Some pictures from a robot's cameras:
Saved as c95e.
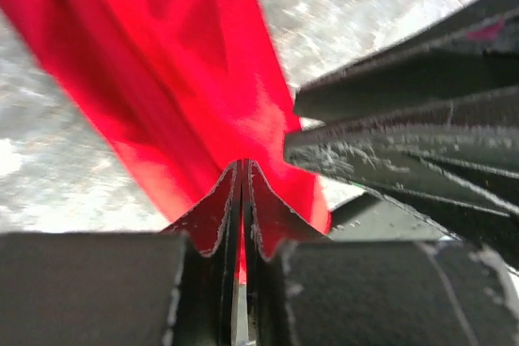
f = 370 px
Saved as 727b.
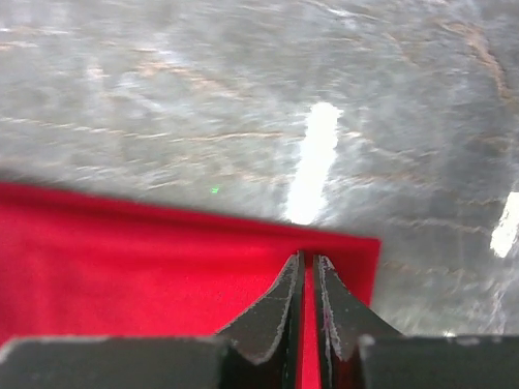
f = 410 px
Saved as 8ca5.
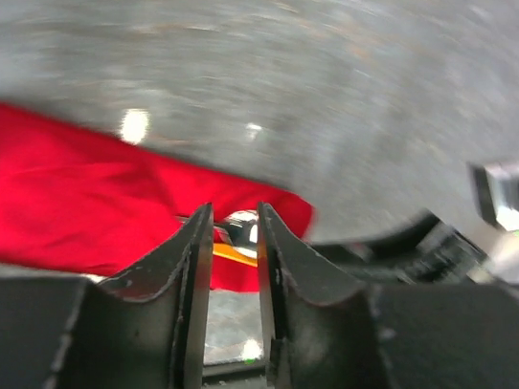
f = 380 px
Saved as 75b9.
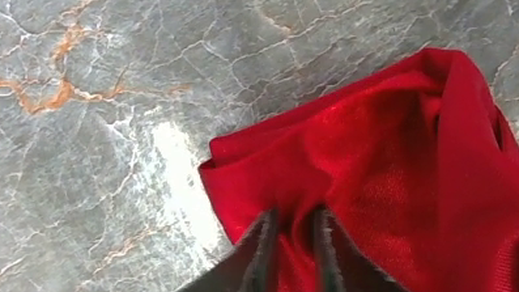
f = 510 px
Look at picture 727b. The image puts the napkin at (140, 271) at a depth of 19.2 cm.
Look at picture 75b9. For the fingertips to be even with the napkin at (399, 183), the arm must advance 0.9 cm.
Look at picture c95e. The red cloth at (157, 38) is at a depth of 14.8 cm.
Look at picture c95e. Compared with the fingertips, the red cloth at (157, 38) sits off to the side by 3.4 cm to the left.
